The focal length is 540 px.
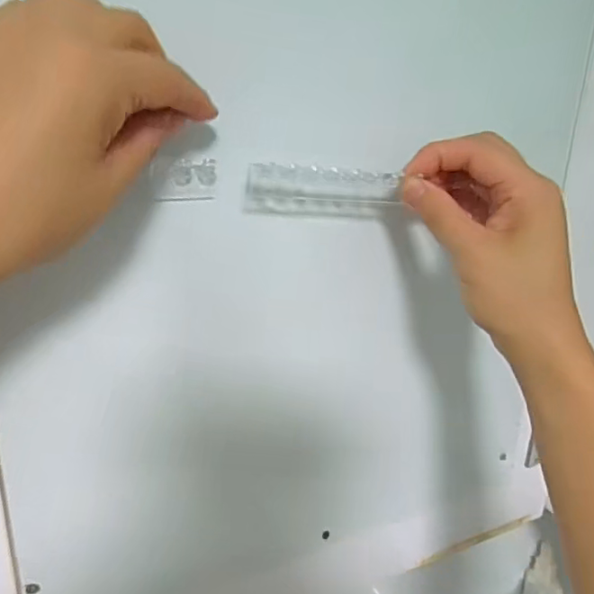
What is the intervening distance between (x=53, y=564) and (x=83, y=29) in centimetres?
27.3

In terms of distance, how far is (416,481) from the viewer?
42.0 centimetres

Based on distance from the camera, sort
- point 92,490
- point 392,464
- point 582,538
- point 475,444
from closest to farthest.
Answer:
point 582,538, point 92,490, point 392,464, point 475,444

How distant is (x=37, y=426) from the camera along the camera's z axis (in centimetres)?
27.1

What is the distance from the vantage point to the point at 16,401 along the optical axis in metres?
0.26

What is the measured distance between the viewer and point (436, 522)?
0.44 metres

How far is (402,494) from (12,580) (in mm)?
265

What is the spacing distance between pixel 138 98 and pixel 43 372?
0.15 m

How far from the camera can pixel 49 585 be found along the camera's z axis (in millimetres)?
301

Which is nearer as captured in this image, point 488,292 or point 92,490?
point 488,292

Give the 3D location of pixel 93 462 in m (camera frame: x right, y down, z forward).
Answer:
(-0.110, 0.089, 0.293)

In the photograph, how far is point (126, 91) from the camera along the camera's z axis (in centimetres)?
17.9

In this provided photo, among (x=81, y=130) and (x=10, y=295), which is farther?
(x=10, y=295)

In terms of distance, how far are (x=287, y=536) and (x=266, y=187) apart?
0.24m

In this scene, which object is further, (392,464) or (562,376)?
(392,464)

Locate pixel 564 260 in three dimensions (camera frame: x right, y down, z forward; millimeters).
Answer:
(128, -17, 260)

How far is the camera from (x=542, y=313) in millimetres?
248

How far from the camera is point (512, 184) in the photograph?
0.25 meters

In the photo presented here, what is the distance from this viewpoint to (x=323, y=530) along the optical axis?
0.39m

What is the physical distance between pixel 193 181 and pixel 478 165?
0.14m

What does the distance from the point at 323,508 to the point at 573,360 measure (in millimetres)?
214

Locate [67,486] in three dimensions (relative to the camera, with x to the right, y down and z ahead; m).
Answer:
(-0.122, 0.101, 0.289)

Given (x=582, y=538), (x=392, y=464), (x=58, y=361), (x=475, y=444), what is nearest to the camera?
(x=582, y=538)
